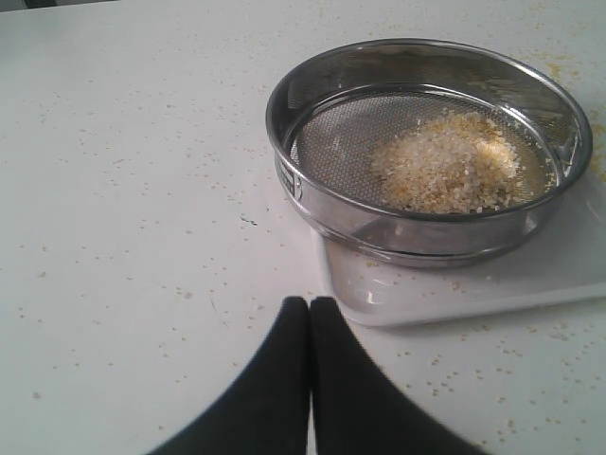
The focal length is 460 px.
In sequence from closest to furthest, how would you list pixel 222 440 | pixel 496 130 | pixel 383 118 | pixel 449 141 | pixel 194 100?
pixel 222 440 < pixel 449 141 < pixel 496 130 < pixel 383 118 < pixel 194 100

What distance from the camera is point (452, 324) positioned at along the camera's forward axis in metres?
0.26

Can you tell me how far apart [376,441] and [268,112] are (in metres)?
0.27

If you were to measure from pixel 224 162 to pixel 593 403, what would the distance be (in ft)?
0.93

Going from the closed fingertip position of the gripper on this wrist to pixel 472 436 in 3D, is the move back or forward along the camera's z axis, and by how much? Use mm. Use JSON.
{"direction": "forward", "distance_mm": 102}

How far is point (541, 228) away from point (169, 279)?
23.0 cm

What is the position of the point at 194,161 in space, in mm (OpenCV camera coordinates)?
(-87, -36, 379)

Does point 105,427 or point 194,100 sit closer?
point 105,427

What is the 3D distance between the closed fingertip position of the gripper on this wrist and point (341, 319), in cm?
2.2

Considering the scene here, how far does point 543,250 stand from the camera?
0.29 m

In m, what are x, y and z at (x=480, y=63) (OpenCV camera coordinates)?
(0.140, -0.112, 0.369)

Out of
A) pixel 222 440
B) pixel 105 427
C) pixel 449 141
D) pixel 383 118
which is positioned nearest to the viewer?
pixel 222 440

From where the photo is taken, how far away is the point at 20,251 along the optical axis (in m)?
0.32

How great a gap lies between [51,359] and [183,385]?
0.08 metres

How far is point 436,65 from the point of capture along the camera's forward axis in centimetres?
38.6

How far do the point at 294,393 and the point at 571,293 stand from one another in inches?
9.73

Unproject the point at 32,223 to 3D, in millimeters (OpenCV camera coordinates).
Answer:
(-194, 12, 339)

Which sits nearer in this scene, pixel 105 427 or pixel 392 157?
pixel 105 427

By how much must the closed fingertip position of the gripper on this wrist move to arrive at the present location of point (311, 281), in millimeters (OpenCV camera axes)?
(4, 14, 166)

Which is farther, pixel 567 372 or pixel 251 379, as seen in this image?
pixel 567 372

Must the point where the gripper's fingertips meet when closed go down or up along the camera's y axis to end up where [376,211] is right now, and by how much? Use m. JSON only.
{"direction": "up", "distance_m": 0.029}

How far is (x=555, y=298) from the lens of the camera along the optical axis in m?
0.27

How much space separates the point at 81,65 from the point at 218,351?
39.5cm

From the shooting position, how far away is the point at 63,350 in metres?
0.26

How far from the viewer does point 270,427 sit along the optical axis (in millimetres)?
65

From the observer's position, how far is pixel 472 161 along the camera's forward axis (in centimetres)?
31.2

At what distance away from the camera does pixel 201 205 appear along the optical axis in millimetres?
341
